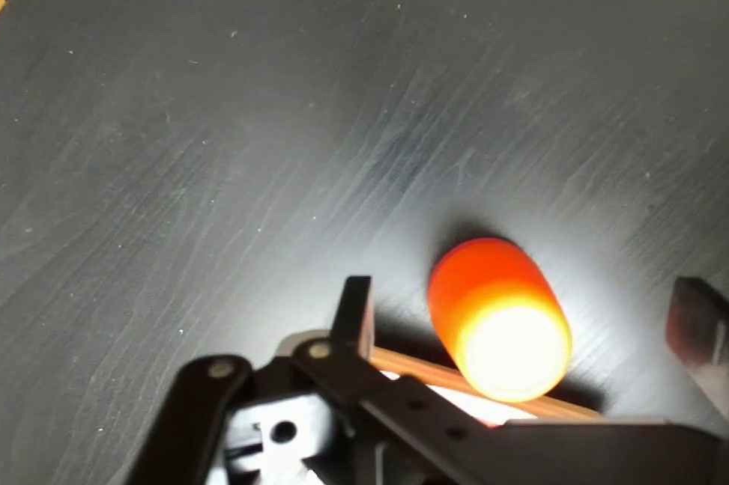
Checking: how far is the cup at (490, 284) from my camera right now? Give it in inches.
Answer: That's 11.0 inches.
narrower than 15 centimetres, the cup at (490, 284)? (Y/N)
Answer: Y
